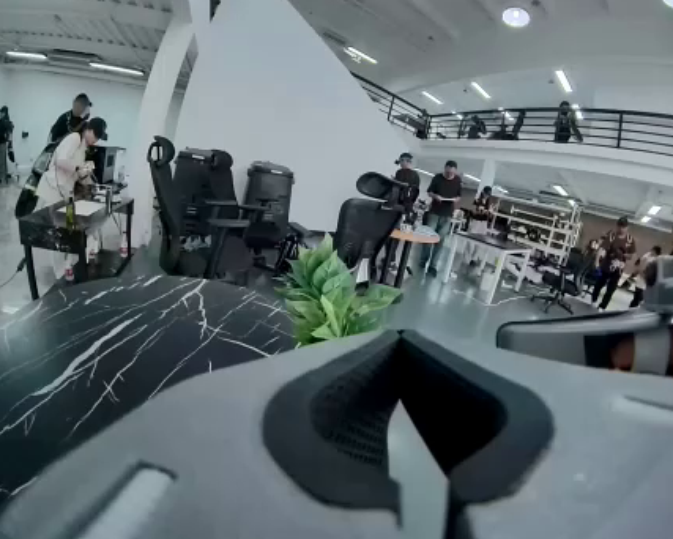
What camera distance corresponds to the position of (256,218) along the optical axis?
246.1 cm

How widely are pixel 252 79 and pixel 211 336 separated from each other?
3.527 m

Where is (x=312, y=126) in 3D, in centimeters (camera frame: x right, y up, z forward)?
(-44.7, 211.1, 323.4)

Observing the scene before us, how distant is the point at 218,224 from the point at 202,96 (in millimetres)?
2500

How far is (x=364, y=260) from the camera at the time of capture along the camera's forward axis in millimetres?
1500

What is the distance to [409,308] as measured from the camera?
7.813ft

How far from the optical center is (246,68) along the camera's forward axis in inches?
100.72

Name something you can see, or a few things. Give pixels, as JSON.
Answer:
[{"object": "table", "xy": [85, 349]}, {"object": "plant", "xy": [325, 298]}]

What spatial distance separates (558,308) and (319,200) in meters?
4.046

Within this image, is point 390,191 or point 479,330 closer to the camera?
point 390,191

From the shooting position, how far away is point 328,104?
3199 millimetres

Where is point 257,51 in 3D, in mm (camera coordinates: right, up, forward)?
(-1306, 2893, 2496)

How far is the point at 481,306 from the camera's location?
256.3cm

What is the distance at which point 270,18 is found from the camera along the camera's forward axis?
91.16 inches

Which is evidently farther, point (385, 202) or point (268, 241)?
point (268, 241)

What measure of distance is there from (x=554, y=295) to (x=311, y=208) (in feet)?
13.346

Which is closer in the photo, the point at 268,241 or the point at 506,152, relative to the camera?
the point at 268,241

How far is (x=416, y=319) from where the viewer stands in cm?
219.0
